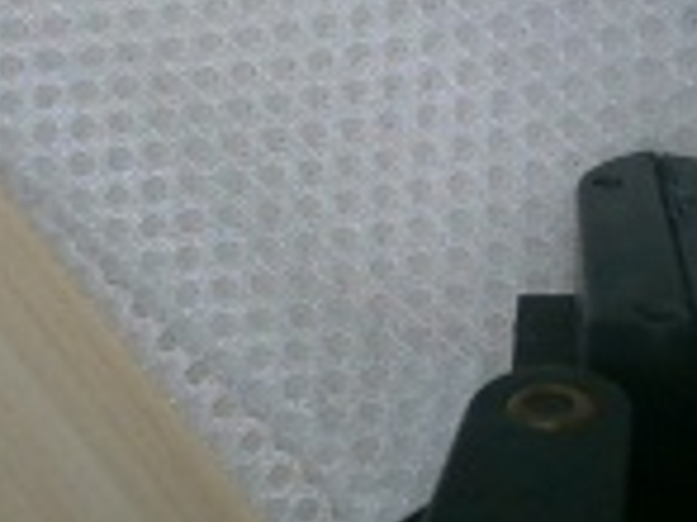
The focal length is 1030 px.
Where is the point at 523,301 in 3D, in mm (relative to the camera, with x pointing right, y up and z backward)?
(15, -3, -87)

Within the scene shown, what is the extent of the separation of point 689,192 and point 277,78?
4.3cm

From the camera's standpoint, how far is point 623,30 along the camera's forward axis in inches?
3.70

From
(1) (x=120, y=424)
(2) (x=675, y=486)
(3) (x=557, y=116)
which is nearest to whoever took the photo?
(2) (x=675, y=486)

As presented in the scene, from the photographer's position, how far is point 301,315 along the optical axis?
105 mm

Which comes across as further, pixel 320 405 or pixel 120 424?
pixel 120 424

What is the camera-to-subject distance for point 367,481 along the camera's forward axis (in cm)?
10.2

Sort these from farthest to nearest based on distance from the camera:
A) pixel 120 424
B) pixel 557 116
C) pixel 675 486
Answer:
1. pixel 120 424
2. pixel 557 116
3. pixel 675 486

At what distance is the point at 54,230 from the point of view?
0.11 meters

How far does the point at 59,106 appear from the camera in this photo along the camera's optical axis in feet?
0.37

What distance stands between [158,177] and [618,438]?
6.2 cm

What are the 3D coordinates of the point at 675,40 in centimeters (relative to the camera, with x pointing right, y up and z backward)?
(3.1, 2.1, -9.2)

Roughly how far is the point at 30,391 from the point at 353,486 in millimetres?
49

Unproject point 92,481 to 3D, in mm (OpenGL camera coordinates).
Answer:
(-29, -25, -132)

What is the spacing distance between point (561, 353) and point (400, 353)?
2.5cm

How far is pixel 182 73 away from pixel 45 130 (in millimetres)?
15

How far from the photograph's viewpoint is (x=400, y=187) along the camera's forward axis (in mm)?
102

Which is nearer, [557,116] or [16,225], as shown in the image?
[557,116]

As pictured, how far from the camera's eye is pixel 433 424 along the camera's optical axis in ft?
0.33

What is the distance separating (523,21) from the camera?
97 millimetres

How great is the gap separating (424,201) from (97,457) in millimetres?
55

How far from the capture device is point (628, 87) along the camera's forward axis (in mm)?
94
